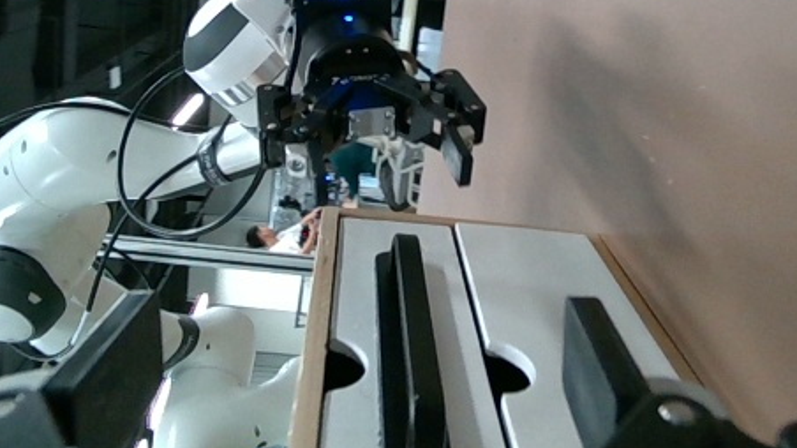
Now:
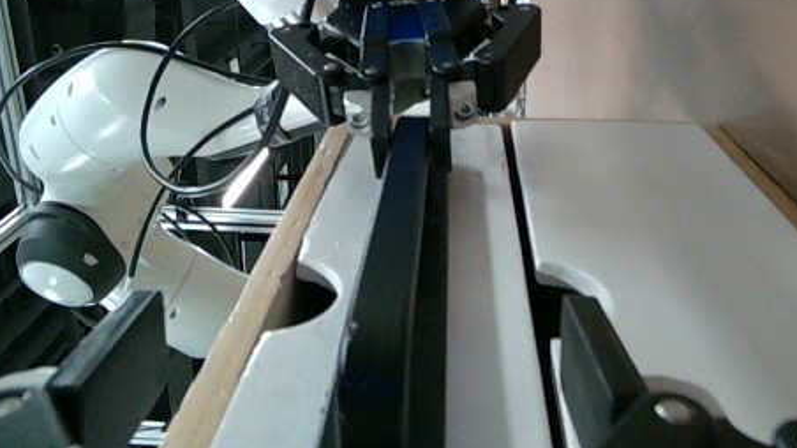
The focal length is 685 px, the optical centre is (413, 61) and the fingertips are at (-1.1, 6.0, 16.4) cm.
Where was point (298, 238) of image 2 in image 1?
[327, 317]
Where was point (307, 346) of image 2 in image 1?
[357, 401]
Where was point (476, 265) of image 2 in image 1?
[451, 345]
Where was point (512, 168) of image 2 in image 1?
[462, 267]
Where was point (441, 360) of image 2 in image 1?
[443, 412]
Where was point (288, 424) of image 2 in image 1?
out of view
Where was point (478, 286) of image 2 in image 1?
[455, 361]
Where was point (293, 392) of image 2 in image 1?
[358, 431]
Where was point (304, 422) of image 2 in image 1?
out of view
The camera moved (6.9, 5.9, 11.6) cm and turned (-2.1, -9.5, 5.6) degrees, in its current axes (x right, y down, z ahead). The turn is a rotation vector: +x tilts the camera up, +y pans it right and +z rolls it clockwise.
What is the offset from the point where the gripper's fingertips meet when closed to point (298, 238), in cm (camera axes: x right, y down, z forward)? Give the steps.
In image 1: (327, 317)
Lens distortion: small
Corrected for the turn = (327, 317) rotated by (2.1, 9.5, -5.6) degrees = (465, 289)
Disparity in x = 465 - 298 = 167 px
Pixels from centre = 465 - 413 = 52 px
Depth = (focal length * move right - pixels from centre * move ahead) / disparity = (685 * 6.9 - 52 * 11.6) / 167 = (4726.5 - 603.2) / 167 = 4123.3 / 167 = 24.7 cm
Right of the camera = (x - centre x) * depth / focal length = (298 - 413) * 24.7 / 685 = -4.1 cm
Down from the camera = (y - centre y) * depth / focal length = (238 - 61) * 24.7 / 685 = 6.4 cm
From the fingertips = (right, down, depth) - fingertips = (-4.1, 6.4, 24.7) - (-1.1, 6.0, 16.4) = (-3.0, 0.4, 8.3) cm
Between the fingers? no
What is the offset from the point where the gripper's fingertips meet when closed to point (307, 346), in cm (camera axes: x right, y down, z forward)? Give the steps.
In image 1: (357, 401)
Lens distortion: small
Corrected for the turn = (357, 401) rotated by (2.1, 9.5, -5.6) degrees = (503, 370)
Disparity in x = 503 - 307 = 196 px
Pixels from centre = 503 - 413 = 90 px
Depth = (focal length * move right - pixels from centre * move ahead) / disparity = (685 * 6.9 - 90 * 11.6) / 196 = (4726.5 - 1044) / 196 = 3682.5 / 196 = 18.8 cm
Right of the camera = (x - centre x) * depth / focal length = (307 - 413) * 18.8 / 685 = -2.9 cm
Down from the camera = (y - centre y) * depth / focal length = (346 - 61) * 18.8 / 685 = 7.8 cm
From the fingertips = (right, down, depth) - fingertips = (-2.9, 7.8, 18.8) - (-1.1, 6.0, 16.4) = (-1.8, 1.8, 2.4) cm
Between the fingers? no
